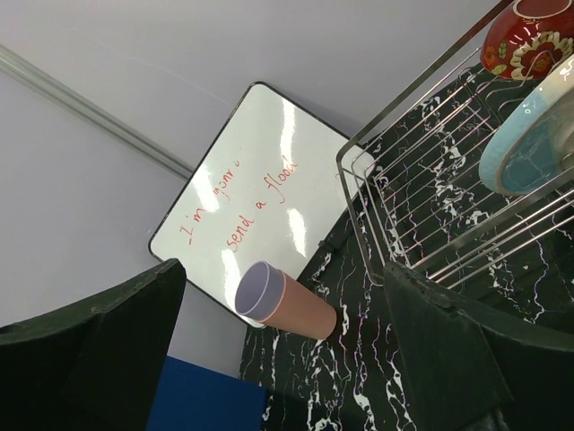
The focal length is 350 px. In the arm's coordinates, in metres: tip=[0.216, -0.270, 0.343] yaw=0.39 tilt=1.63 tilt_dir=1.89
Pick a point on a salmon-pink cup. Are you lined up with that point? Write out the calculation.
Salmon-pink cup: at (270, 298)
Where the gripper would land if lowered straight down: (564, 426)
Error right in the image ~ -0.248 m
Error up in the image ~ 0.186 m
Image right, in the arm's axes = (cos(yaw), sin(yaw)) = (cos(0.39), sin(0.39)) = (0.925, 0.380)
Image up, in the arm's axes = (-sin(yaw), cos(yaw)) = (-0.380, 0.925)
Move = error right * image right + error up * image up = -0.248 * (0.925, 0.380) + 0.186 * (-0.380, 0.925) = (-0.300, 0.078) m
Goal = tip + move = (0.216, -0.270) + (-0.300, 0.078) = (-0.084, -0.192) m
Distance to move = sqrt((-0.300)**2 + 0.078**2) = 0.310 m
Lined up (within 0.02 m)? 0.310 >= 0.02, so no
